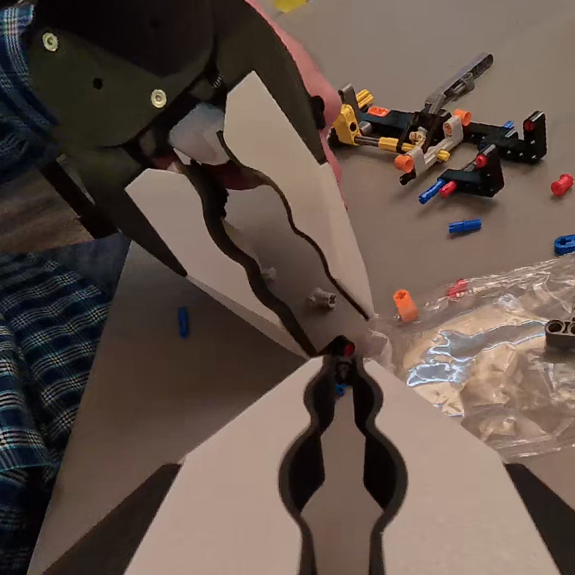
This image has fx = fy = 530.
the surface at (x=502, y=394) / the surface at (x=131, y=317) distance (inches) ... 9.7
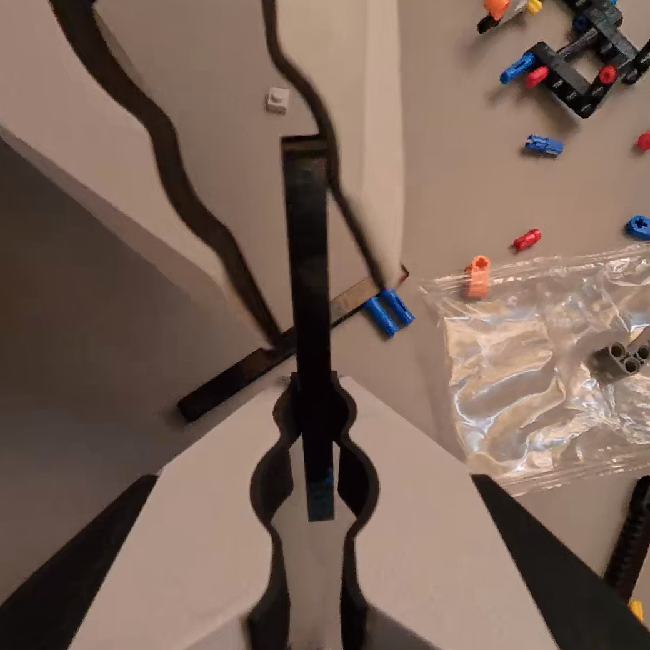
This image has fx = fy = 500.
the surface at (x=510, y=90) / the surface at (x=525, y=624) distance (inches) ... 9.4
